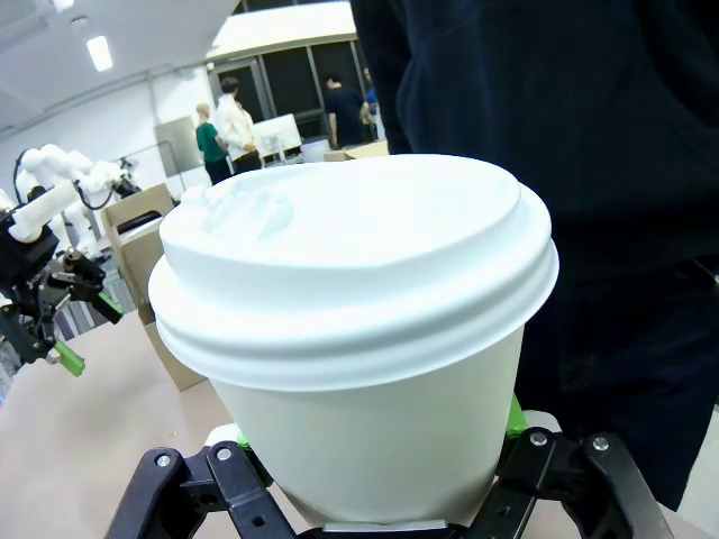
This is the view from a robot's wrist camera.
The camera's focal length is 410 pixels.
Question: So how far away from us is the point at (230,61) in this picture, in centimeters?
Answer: Its depth is about 534.2 centimeters.

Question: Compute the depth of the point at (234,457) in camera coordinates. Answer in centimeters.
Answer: Depth: 9.7 centimeters.

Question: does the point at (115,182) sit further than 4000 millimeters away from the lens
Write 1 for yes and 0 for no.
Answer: 0

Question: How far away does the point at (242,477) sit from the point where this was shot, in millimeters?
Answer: Somewhere near 89 millimeters.

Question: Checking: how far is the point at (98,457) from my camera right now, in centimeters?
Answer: Depth: 34.0 centimeters.

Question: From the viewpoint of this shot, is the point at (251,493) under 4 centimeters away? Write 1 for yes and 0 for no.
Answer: 0

